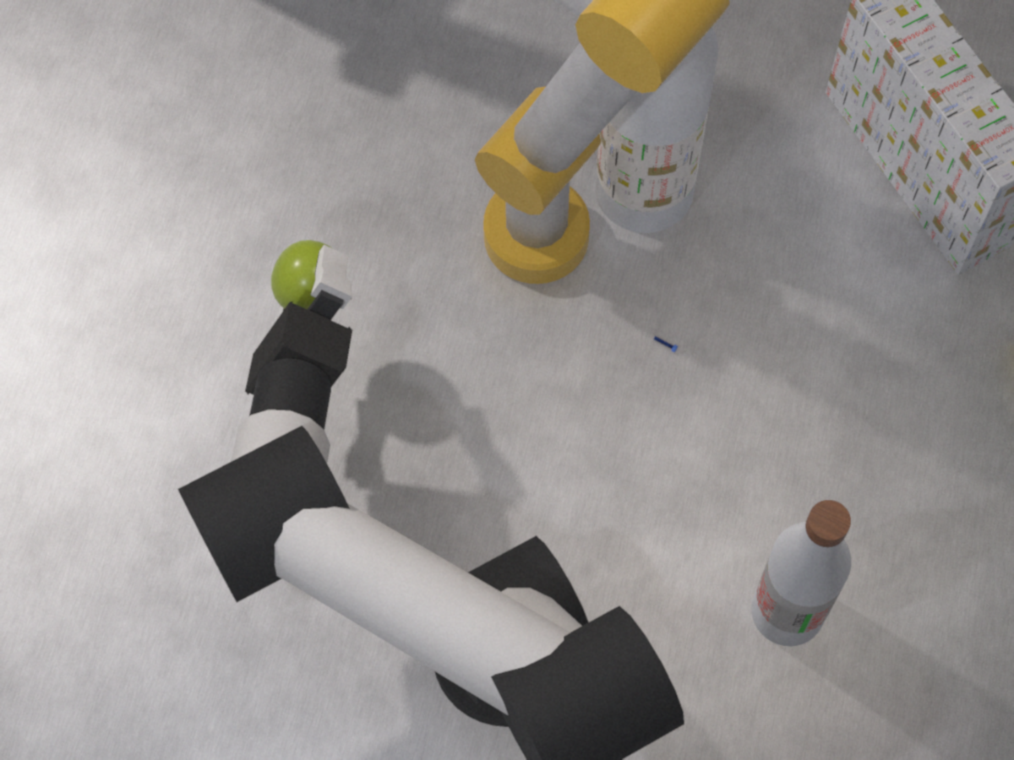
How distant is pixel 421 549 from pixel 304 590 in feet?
0.293

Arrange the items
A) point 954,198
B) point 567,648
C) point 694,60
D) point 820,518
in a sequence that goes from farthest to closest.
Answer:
1. point 954,198
2. point 694,60
3. point 820,518
4. point 567,648

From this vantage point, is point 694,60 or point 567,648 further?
point 694,60

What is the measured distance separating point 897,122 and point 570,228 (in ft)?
0.965

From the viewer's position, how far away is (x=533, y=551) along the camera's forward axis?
1.460 m

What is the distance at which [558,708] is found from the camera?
1.260 metres

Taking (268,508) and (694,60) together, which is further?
(694,60)

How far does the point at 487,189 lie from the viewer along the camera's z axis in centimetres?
173.8

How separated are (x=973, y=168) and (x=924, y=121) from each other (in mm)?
67

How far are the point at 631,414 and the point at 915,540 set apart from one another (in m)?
0.258

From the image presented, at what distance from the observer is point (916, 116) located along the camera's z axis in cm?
162.9

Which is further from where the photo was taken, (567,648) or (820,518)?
(820,518)

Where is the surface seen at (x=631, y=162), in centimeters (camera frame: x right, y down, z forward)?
(10.3, -18.0, 161.1)

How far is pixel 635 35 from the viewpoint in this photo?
1.245m

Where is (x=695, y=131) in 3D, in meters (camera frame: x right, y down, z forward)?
(0.153, -0.202, 1.581)

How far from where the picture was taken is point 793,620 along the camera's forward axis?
150.6 centimetres

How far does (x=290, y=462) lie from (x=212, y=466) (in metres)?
0.290

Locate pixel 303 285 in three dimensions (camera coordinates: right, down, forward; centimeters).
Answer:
(-16.1, -7.5, 153.9)

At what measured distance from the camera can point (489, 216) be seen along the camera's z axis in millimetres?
1688

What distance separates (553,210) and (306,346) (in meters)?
0.267

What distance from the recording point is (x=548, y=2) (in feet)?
5.951

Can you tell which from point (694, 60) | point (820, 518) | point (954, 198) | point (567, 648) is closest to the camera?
point (567, 648)

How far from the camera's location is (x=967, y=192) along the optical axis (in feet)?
5.278
